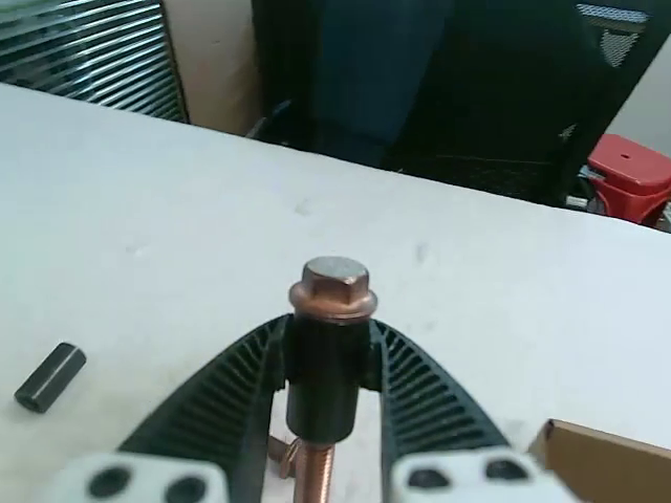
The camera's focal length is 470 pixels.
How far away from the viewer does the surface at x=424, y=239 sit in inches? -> The surface at x=424, y=239 is at a depth of 16.0 in.
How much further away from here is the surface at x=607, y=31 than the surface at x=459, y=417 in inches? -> The front-to-back separation from the surface at x=459, y=417 back to the surface at x=607, y=31 is 17.9 in.
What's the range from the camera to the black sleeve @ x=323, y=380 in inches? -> The distance from the camera to the black sleeve @ x=323, y=380 comes out to 4.9 in.
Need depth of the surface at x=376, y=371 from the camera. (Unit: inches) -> The depth at the surface at x=376, y=371 is 4.7 in.
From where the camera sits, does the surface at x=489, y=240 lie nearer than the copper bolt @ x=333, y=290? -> Nope.
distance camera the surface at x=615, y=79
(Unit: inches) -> As far as I can tell, the surface at x=615, y=79 is 23.4 in from the camera.
